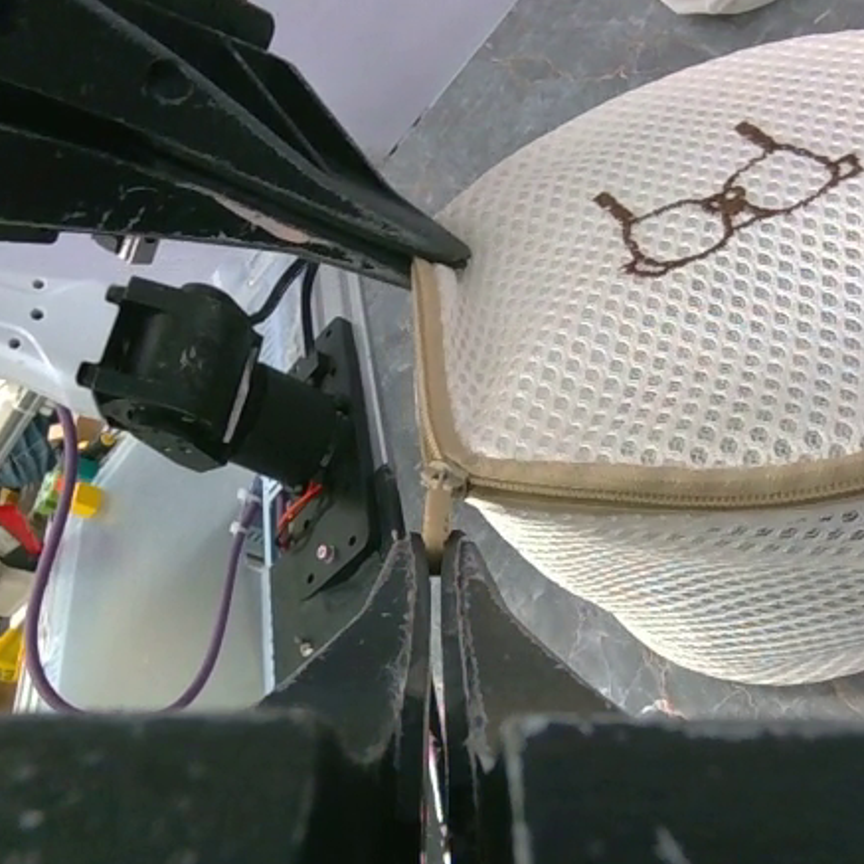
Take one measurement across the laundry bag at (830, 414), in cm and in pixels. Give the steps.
True size ≈ 16.0 cm
Edges: (816, 35), (841, 675)
Size in the image = √((841 − 816)² + (675 − 35)²) = 640 px
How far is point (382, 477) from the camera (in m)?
0.480
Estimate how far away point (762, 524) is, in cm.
14.9
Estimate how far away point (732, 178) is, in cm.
19.0
